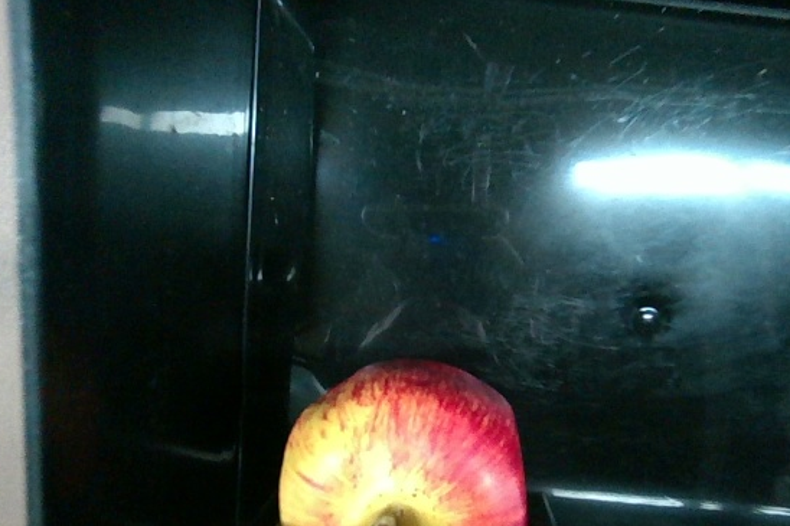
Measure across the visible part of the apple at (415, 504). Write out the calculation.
True span ≈ 6.0 cm
Opposite edges: (280, 504), (526, 504)
Span in pixels = 526 - 280 = 246 px
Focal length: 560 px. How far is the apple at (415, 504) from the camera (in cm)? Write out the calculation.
Distance = focal length × true span / span in pixels = 560 × 6.0 / 246 = 13.7 cm
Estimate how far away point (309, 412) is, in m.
0.144
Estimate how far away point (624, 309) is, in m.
0.206
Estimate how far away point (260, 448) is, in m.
0.211
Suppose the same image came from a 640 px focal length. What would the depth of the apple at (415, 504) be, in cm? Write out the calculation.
Distance = focal length × true span / span in pixels = 640 × 6.0 / 246 = 15.6 cm
